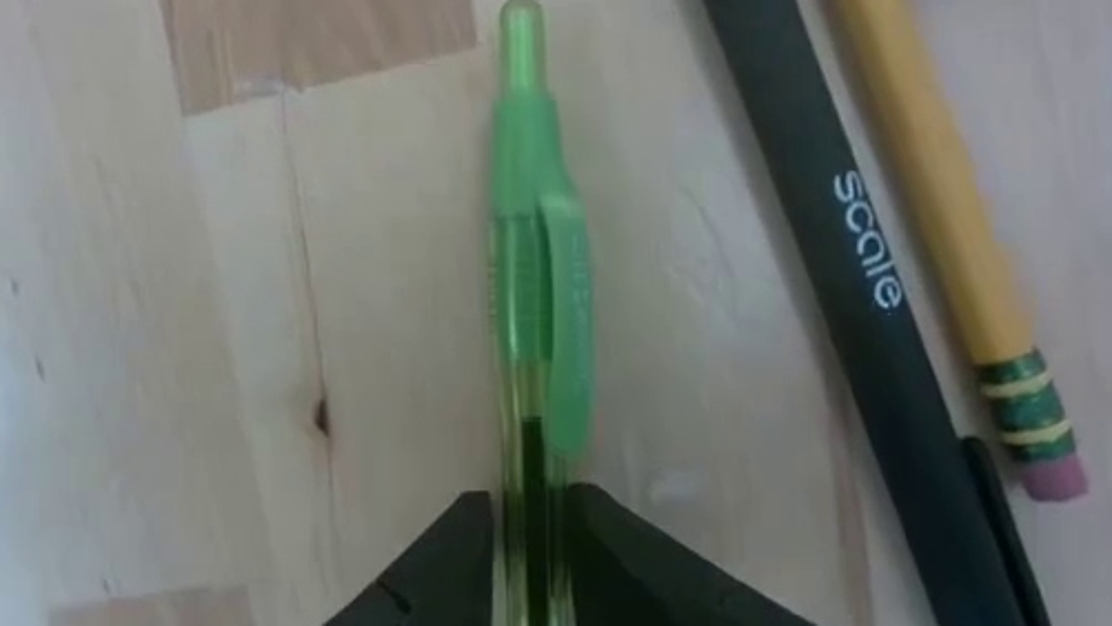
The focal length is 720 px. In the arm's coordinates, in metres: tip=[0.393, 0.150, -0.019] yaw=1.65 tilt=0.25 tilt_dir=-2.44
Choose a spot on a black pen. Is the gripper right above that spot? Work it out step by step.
Black pen: pixel (862, 238)
Where the gripper would land: (533, 522)
Gap right in the image ≈ 0.038 m
Gap up in the image ≈ 0.041 m
Image right, in the arm's axes = (cos(yaw), sin(yaw)) = (cos(1.65), sin(1.65)) = (-0.079, 0.997)
Image up, in the arm's axes = (-sin(yaw), cos(yaw)) = (-0.997, -0.079)
Move = gap right * image right + gap up * image up = 0.038 * (-0.079, 0.997) + 0.041 * (-0.997, -0.079) = (-0.044, 0.035) m
Target = tip + move = (0.393, 0.150) + (-0.044, 0.035) = (0.349, 0.185) m
Length of the move = sqrt((-0.044)^2 + 0.035^2) = 0.056 m
Lined up (within 0.02 m)? 0.056 >= 0.02, so no
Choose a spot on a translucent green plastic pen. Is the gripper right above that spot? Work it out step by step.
Translucent green plastic pen: pixel (533, 258)
Where the gripper would land: (533, 522)
Gap right in the image ≈ 0.000 m
Gap up in the image ≈ 0.038 m
Image right, in the arm's axes = (cos(yaw), sin(yaw)) = (cos(1.65), sin(1.65)) = (-0.079, 0.997)
Image up, in the arm's axes = (-sin(yaw), cos(yaw)) = (-0.997, -0.079)
Move = gap right * image right + gap up * image up = 0.000 * (-0.079, 0.997) + 0.038 * (-0.997, -0.079) = (-0.038, -0.003) m
Target = tip + move = (0.393, 0.150) + (-0.038, -0.003) = (0.355, 0.147) m
Length of the move = sqrt((-0.038)^2 + (-0.003)^2) = 0.038 m
Lined up (within 0.02 m)? 0.038 >= 0.02, so no
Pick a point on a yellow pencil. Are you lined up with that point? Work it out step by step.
Yellow pencil: pixel (953, 216)
Where the gripper would land: (533, 522)
Gap right in the image ≈ 0.050 m
Gap up in the image ≈ 0.043 m
Image right, in the arm's axes = (cos(yaw), sin(yaw)) = (cos(1.65), sin(1.65)) = (-0.079, 0.997)
Image up, in the arm's axes = (-sin(yaw), cos(yaw)) = (-0.997, -0.079)
Move = gap right * image right + gap up * image up = 0.050 * (-0.079, 0.997) + 0.043 * (-0.997, -0.079) = (-0.047, 0.046) m
Target = tip + move = (0.393, 0.150) + (-0.047, 0.046) = (0.346, 0.196) m
Length of the move = sqrt((-0.047)^2 + 0.046^2) = 0.066 m
Lined up (within 0.02 m)? 0.066 >= 0.02, so no
